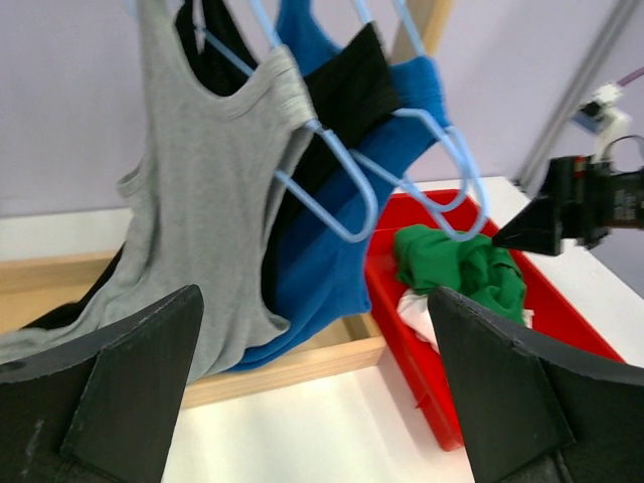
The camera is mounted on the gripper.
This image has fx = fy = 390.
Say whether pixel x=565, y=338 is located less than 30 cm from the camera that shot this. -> No
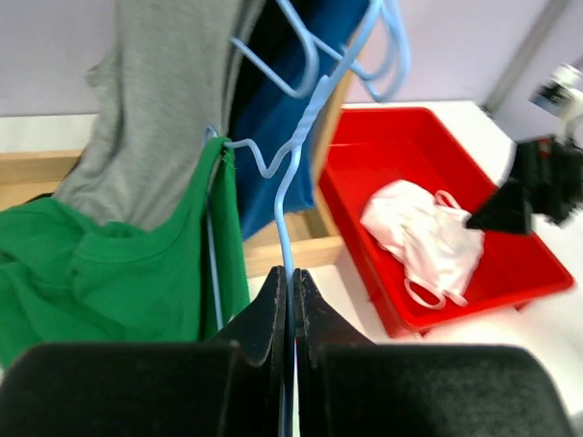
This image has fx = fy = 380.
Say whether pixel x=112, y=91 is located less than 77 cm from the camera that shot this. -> Yes
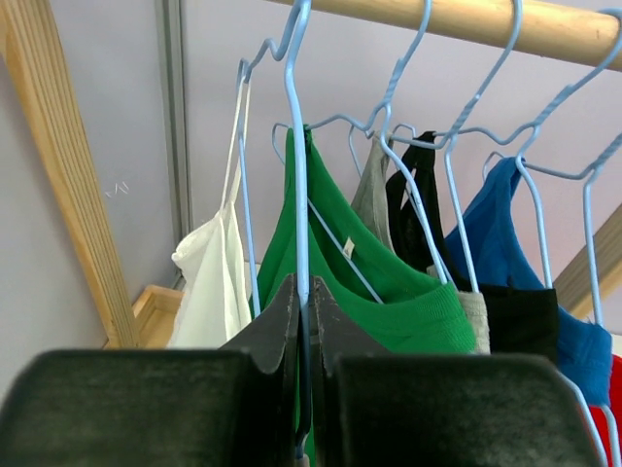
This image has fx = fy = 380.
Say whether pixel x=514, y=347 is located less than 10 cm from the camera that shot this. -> No
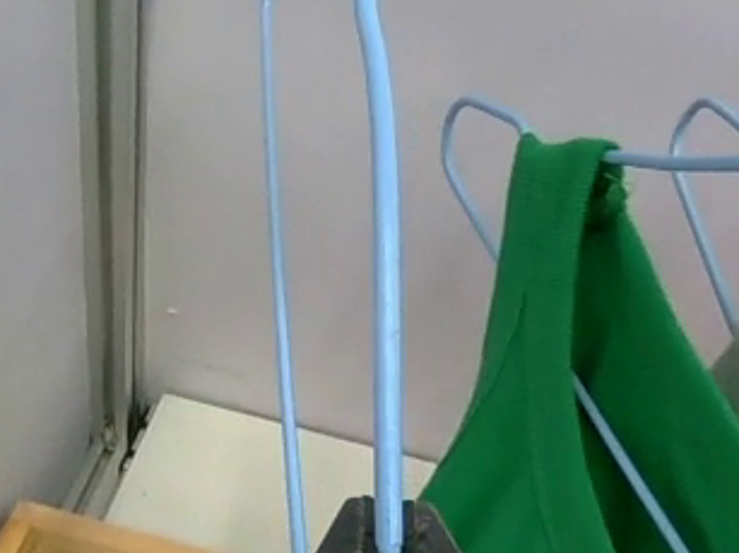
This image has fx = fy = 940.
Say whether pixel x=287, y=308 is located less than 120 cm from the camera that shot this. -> Yes
